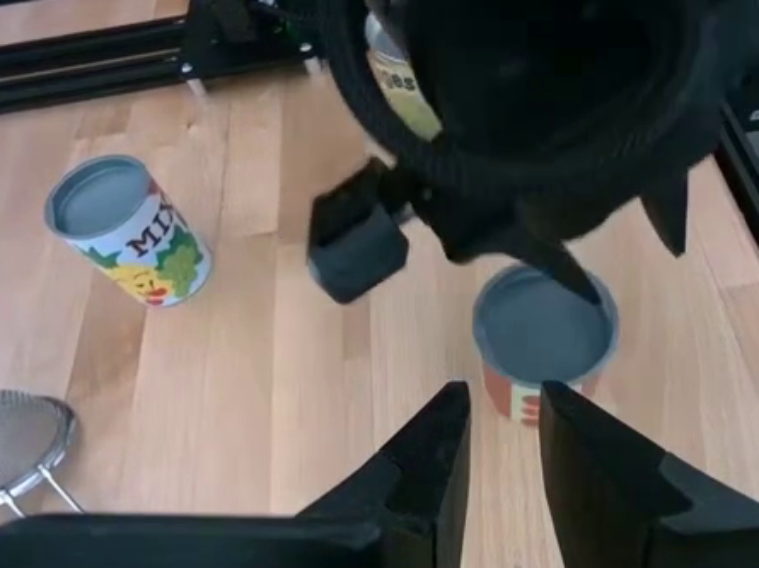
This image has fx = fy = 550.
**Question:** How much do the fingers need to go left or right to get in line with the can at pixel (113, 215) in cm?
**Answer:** left: 21.2 centimeters

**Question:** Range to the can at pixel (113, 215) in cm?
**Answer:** 32.7 centimeters

